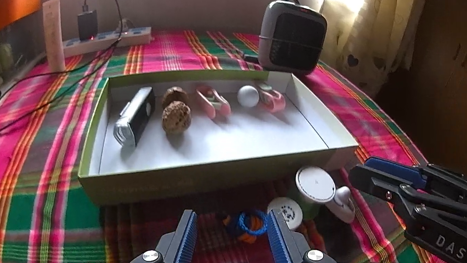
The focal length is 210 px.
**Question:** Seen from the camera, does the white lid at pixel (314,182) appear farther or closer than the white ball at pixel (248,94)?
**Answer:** Closer.

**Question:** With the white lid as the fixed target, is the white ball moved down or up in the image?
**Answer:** Down.

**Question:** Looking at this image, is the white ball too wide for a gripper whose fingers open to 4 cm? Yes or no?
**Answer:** No.

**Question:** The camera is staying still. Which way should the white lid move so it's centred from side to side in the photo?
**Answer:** Left.

